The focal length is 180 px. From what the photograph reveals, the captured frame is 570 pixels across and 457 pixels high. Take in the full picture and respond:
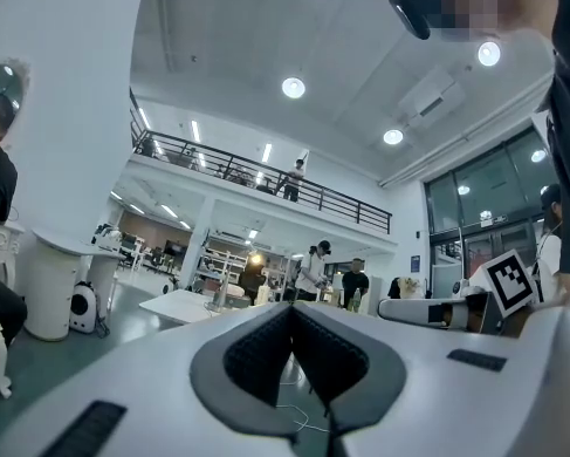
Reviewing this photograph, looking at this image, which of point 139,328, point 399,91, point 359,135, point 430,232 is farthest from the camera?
point 359,135

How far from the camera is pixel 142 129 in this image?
11.395ft

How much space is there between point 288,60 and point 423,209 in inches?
210.97

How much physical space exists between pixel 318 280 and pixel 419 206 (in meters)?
3.877

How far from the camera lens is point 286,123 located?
4658 mm

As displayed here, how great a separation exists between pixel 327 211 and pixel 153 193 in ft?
17.085

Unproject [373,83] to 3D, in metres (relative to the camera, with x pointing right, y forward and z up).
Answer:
(2.262, 3.375, 3.655)

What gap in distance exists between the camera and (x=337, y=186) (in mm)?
4989

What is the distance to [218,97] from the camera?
4184 millimetres

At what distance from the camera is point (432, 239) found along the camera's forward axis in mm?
3884

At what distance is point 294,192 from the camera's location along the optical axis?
4.610m

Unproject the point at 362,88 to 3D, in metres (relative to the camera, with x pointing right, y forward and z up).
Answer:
(2.013, 3.590, 3.630)

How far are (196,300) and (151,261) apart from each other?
715.1 centimetres

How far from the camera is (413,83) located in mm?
2947

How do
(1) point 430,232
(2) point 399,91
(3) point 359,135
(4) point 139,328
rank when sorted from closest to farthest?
1. (4) point 139,328
2. (2) point 399,91
3. (1) point 430,232
4. (3) point 359,135

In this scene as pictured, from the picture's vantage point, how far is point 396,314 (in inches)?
6.70

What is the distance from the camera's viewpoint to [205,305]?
3.147 feet

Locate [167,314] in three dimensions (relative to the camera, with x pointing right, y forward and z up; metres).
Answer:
(-0.477, 0.617, -0.358)

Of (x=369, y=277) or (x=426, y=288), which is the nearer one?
(x=426, y=288)

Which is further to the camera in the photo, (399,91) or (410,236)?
(410,236)

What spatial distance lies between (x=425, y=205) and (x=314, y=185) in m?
3.281

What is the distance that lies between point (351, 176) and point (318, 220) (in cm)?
218.9
